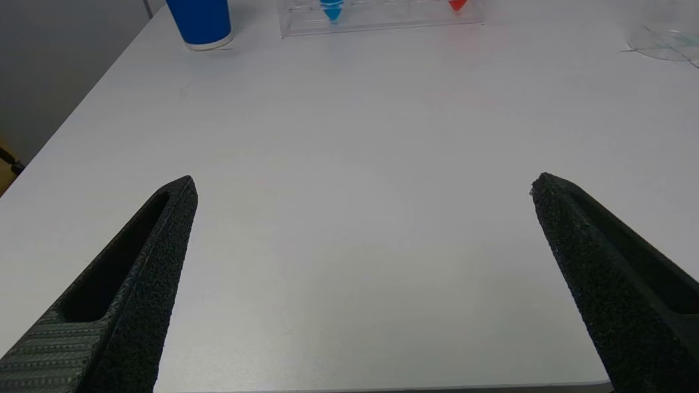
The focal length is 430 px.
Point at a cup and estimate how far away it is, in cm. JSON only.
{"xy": [203, 16], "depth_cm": 48.7}
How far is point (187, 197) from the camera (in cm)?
11.5
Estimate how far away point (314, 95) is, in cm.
42.5
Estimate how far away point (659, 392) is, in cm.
7.1
